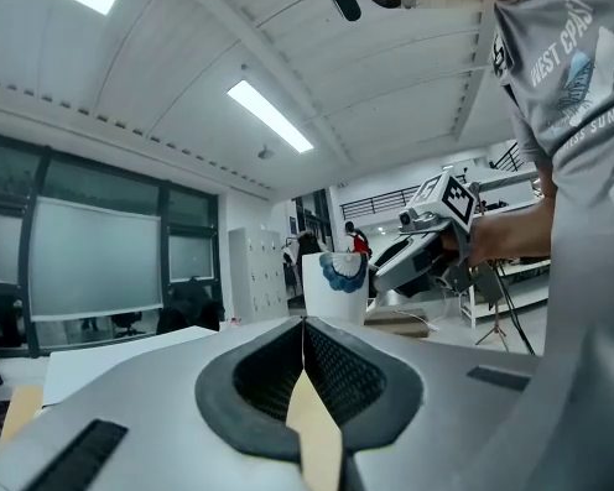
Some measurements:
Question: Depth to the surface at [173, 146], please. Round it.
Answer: 81 inches.

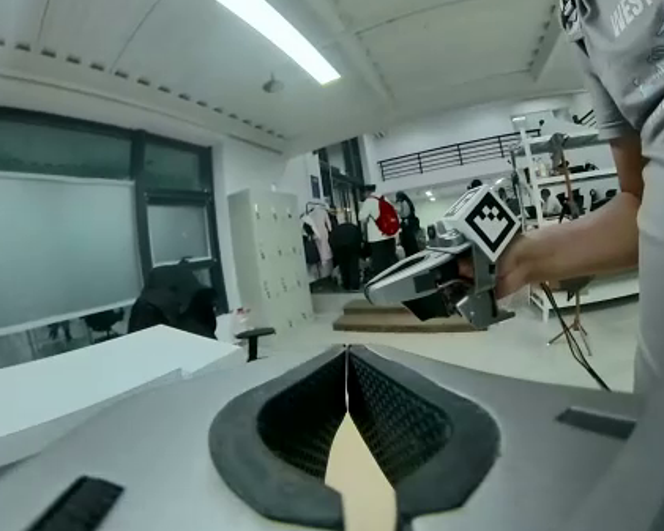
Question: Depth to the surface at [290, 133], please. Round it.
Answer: 136 inches.

